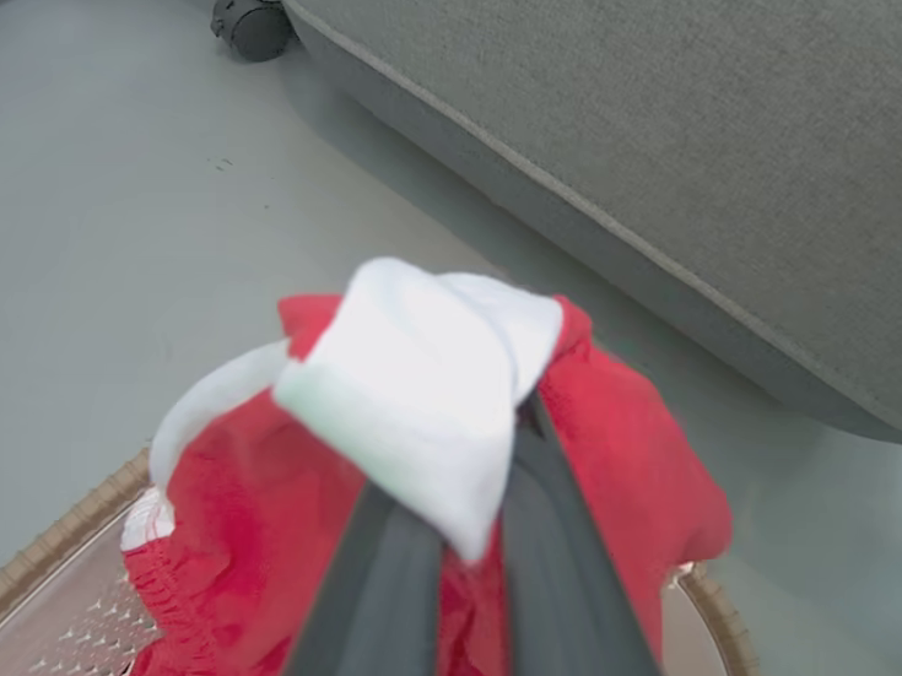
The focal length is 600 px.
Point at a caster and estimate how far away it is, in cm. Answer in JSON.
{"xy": [252, 25], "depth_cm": 49.1}
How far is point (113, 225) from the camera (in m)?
0.42
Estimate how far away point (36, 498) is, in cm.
32.8
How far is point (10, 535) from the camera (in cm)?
31.6
